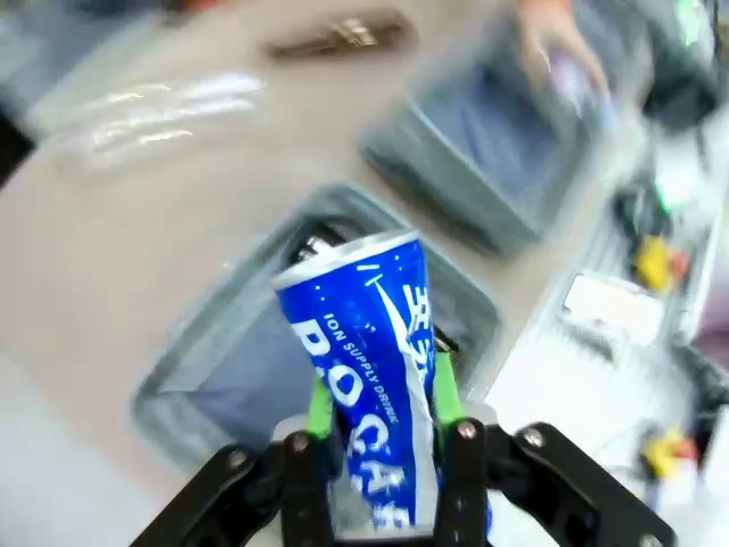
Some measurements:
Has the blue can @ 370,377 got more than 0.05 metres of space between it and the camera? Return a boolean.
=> True
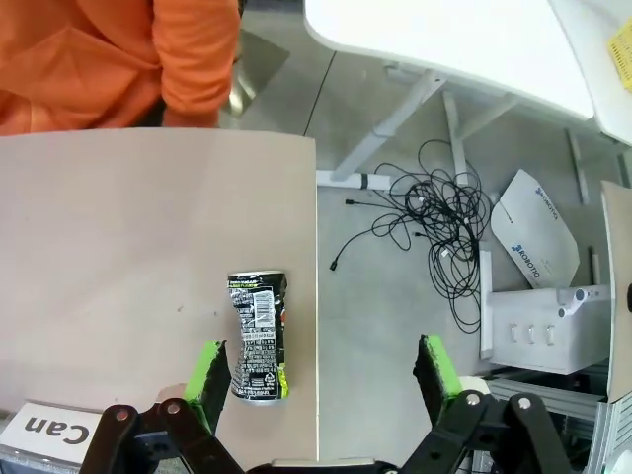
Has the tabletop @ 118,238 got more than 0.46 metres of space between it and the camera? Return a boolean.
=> False
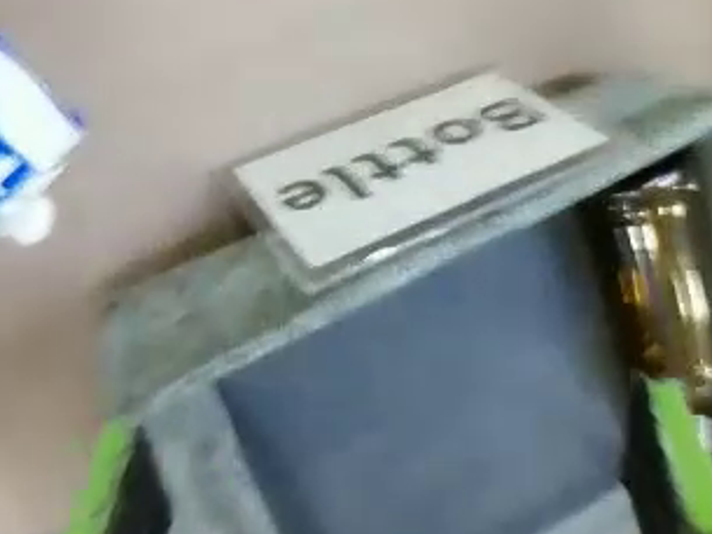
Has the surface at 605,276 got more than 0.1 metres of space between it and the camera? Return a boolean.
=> True
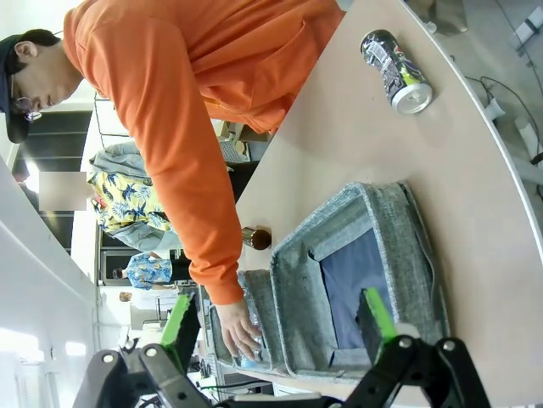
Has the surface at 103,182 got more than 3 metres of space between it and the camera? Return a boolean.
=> False
